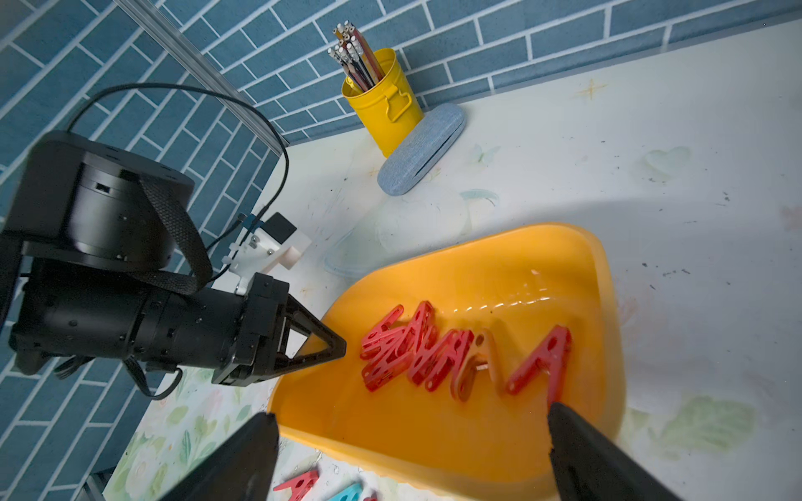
> Judging by the image, how wide do you think the grey-blue case located at (421,153) is, in centimeters? Just the number.
6.1
> How far is the yellow pen cup located at (385,109) located from the grey-blue case located at (421,153), in centimeters? Just the number.
7.7
